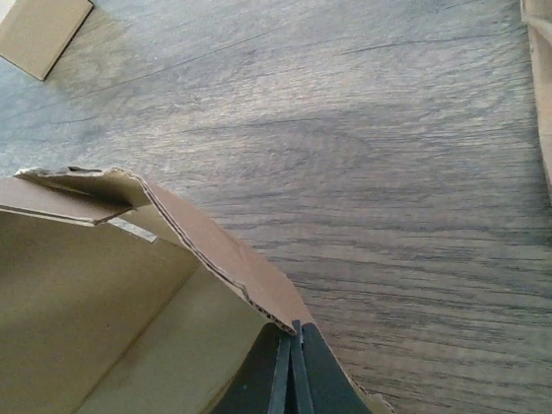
Can you tell how far pixel column 489, row 10 is from the camera? Answer in cm. Number only.
19.2
Can you tell how far pixel column 388, row 89 is from the camera? Answer in cm. Number only.
20.6
Can you tell how far pixel column 180, row 185 is from the camera? Answer in cm. Number only.
26.4
Can you tell how far pixel column 404, row 398 is from the camera? Answer in cm. Number only.
15.0
Can you tell how far pixel column 136, row 48 is from the camera? Answer in cm. Number only.
36.8
Can you tell how far pixel column 154, row 314 is from the camera? Answer in cm. Number only.
18.9
Estimate how far from the lens pixel column 167, row 367 is. Answer in cm. Number only.
18.4
How much is the distance from pixel column 154, row 314 to pixel column 388, row 89? Answer in cm. Number only.
16.9
